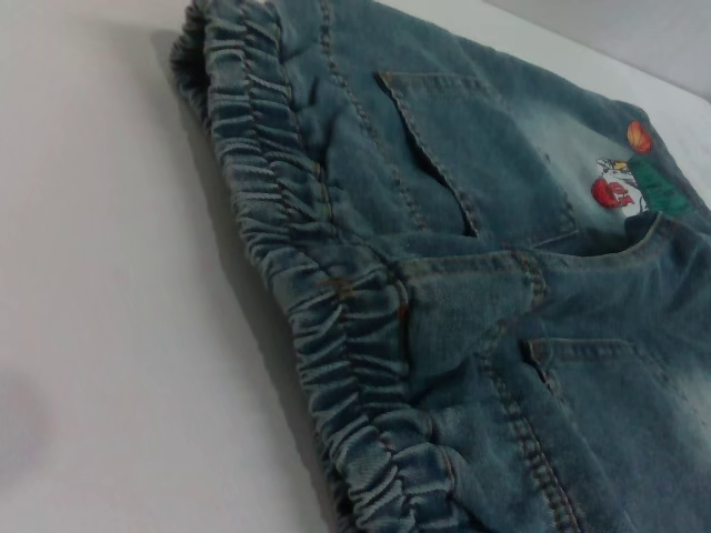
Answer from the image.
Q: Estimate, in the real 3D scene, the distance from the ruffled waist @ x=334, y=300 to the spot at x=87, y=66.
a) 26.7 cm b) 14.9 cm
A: b
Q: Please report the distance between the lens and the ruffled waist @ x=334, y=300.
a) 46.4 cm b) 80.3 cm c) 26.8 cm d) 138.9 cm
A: c
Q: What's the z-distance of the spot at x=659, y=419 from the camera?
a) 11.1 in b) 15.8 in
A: b
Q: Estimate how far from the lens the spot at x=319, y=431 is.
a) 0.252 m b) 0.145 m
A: a
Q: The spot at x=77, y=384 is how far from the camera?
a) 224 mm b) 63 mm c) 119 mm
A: a
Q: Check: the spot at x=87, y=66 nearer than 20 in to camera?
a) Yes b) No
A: a
